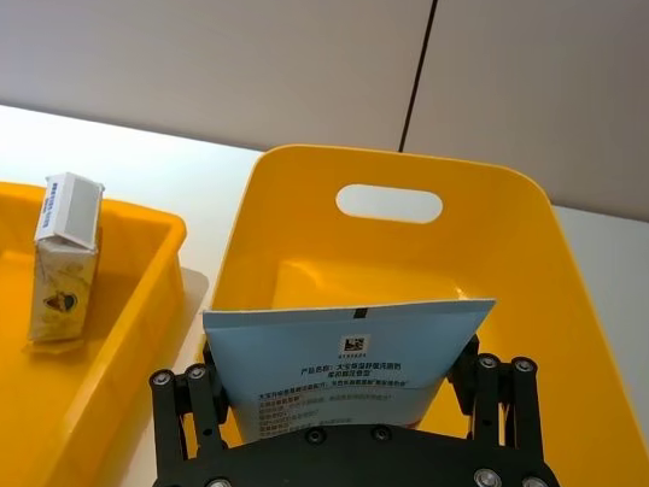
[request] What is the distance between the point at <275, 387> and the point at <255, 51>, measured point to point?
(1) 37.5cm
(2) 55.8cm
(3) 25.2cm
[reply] (1) 37.5cm
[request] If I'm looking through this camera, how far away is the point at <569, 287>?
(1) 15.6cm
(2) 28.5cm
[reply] (2) 28.5cm
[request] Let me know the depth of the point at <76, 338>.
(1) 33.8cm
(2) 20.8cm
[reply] (1) 33.8cm
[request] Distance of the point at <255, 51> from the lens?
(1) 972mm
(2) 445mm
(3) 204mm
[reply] (2) 445mm
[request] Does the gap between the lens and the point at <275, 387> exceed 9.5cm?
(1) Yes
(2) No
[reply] (1) Yes
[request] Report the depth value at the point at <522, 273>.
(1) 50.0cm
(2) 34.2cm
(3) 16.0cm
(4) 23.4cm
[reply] (2) 34.2cm
